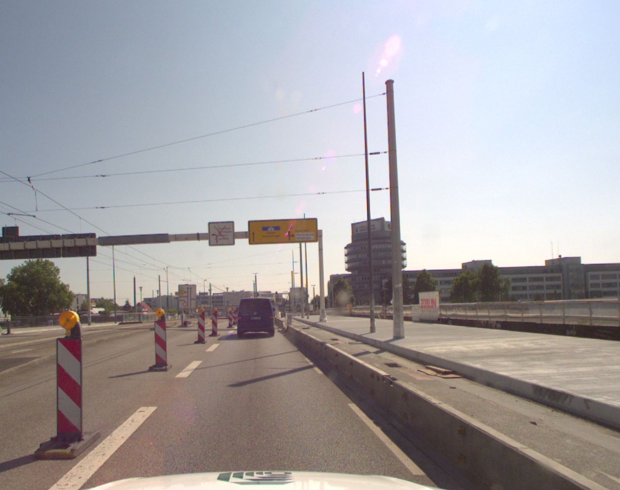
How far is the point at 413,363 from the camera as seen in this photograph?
12.3 metres

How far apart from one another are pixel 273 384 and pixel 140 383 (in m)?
2.65

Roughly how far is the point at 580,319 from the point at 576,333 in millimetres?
559

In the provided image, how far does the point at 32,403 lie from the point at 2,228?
38.2 meters

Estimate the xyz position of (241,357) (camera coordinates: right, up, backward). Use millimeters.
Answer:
(-2084, -3242, -12932)

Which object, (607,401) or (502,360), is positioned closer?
(607,401)

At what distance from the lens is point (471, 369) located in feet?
32.0

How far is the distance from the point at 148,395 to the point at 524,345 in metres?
10.2

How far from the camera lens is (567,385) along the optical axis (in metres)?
7.34

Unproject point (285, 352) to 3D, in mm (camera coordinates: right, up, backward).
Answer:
(-872, -3400, -14330)

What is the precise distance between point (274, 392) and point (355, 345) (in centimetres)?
1072

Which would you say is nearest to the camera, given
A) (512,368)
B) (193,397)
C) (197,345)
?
(193,397)

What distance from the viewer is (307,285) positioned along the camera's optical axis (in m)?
52.7

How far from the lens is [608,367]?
29.2 ft

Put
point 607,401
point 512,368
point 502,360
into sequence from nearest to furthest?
point 607,401 → point 512,368 → point 502,360

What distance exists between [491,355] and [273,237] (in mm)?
28333

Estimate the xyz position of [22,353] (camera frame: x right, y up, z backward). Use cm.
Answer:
(-926, -336, -1317)

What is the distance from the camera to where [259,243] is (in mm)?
38259

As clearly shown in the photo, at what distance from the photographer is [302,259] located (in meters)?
59.7

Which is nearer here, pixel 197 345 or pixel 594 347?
pixel 594 347

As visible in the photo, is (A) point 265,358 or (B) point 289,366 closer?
(B) point 289,366

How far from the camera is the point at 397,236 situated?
17785mm

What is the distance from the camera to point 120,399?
269 inches
